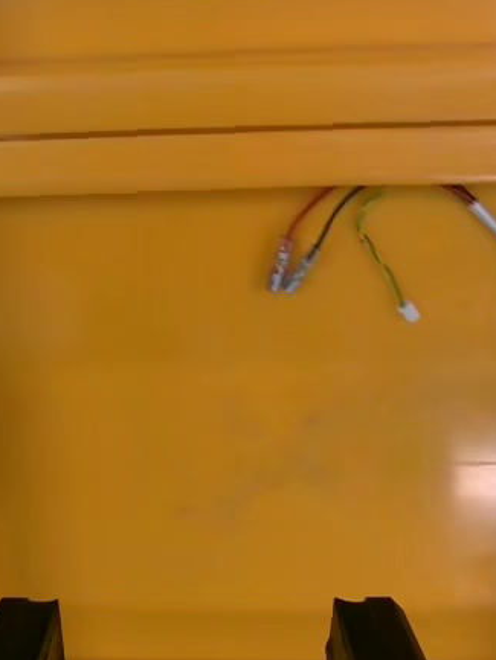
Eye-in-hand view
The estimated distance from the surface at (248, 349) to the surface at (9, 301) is 101 mm.
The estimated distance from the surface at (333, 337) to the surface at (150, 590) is 166 mm.
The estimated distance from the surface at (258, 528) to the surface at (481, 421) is 114 mm.
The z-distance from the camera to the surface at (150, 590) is 309 mm.
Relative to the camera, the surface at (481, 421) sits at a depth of 275 mm.
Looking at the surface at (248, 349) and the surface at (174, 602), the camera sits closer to the surface at (248, 349).
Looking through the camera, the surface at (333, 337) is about 255 mm away.
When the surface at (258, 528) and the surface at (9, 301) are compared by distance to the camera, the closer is the surface at (9, 301).
